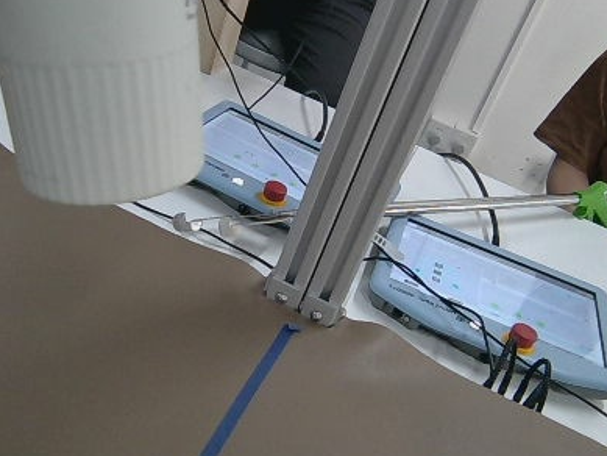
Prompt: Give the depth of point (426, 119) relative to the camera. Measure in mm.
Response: 512 mm

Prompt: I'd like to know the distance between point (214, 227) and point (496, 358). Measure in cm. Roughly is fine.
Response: 35 cm

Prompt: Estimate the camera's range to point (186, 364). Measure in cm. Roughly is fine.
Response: 52 cm

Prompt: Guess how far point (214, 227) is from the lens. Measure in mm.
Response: 847 mm

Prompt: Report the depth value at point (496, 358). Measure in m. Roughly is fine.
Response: 0.78 m

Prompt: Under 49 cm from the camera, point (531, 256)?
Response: nope

